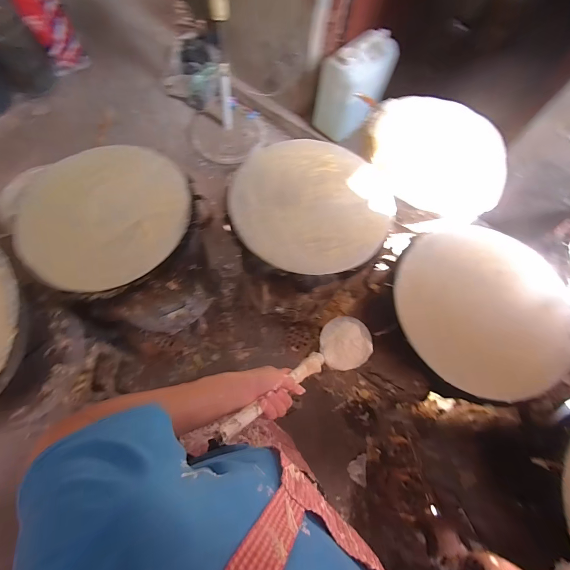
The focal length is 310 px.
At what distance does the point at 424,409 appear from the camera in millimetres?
1322

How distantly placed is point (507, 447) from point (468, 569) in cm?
55.8

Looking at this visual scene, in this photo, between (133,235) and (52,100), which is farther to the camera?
(52,100)

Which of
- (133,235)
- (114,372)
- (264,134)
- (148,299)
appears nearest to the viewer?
(133,235)

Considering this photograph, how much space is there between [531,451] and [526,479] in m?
0.05

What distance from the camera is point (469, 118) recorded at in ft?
3.13

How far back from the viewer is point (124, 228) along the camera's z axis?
0.67m

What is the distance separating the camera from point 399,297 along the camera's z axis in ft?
2.26

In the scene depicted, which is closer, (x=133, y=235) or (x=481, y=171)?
(x=133, y=235)

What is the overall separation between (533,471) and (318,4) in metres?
1.75

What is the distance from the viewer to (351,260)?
0.71 meters

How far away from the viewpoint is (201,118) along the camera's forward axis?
1.76 metres

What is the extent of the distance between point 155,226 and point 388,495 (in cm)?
130.2

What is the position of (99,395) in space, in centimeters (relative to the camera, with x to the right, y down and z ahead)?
(-64.3, 37.9, 106.0)

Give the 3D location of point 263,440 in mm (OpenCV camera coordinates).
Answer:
(-42, 283, 583)

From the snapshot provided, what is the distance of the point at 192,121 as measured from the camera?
1.78m

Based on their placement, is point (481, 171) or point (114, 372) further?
point (114, 372)

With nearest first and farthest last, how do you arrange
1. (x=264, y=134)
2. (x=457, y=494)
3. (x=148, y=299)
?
(x=148, y=299), (x=457, y=494), (x=264, y=134)

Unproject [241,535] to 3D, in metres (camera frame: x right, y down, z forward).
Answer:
(-0.027, 0.150, 0.193)

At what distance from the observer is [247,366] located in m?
1.40

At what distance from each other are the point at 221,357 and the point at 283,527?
1.21 m

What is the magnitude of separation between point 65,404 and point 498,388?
3.737ft

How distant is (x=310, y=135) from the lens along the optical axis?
1785mm
